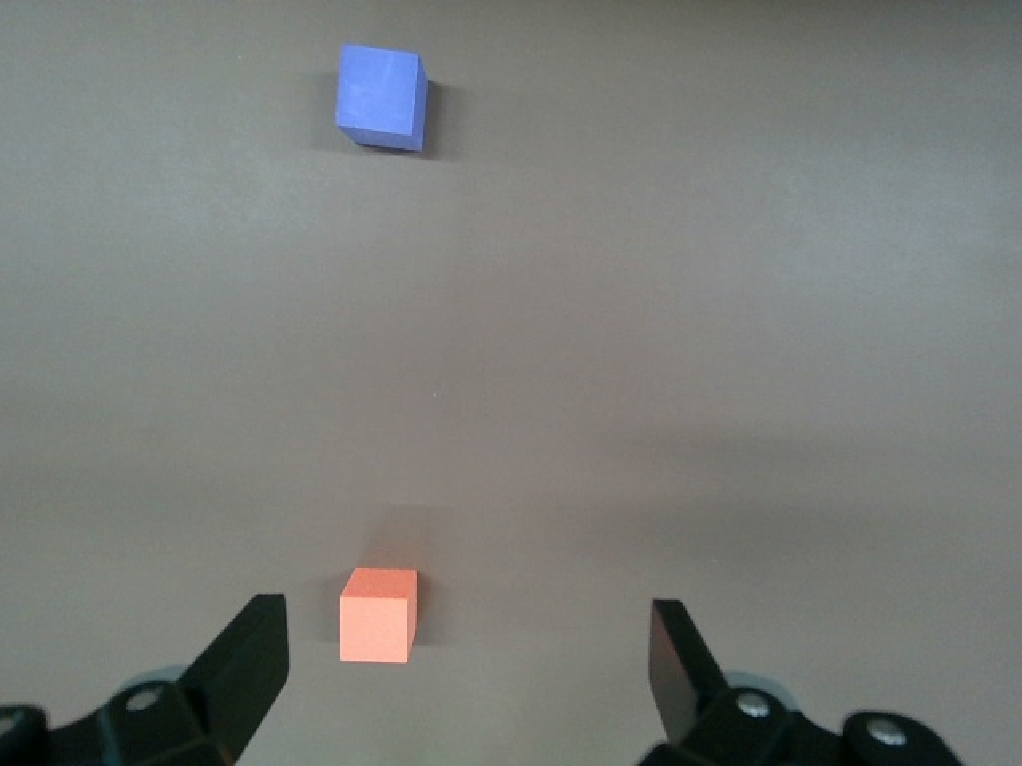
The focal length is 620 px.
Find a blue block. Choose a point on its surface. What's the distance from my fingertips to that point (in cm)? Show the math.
Where the fingertips would meet: pixel (474, 610), depth ≈ 16.4 cm
Blue block: pixel (380, 83), depth ≈ 47.2 cm
Ahead = object depth − fingertip depth = 47.2 − 16.4 = 30.8 cm
Right of the fingertips ≈ -9.2 cm
Down from the fingertips ≈ -29.2 cm
Total distance = √(ahead² + right² + down²) = √(30.8² + (-9.2)² + (-29.2)²) = 43.4 cm
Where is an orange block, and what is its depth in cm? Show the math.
Location: (377, 599)
Opposite edges: (378, 568), (378, 661)
Size in the image = 661 − 568 = 93 px
True size ≈ 8.3 cm
Distance = focal length × true size ÷ size in the image = 620 × 8.3 ÷ 93 = 55.3 cm
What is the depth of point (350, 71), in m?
0.47
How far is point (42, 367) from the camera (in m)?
0.56
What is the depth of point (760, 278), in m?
0.56
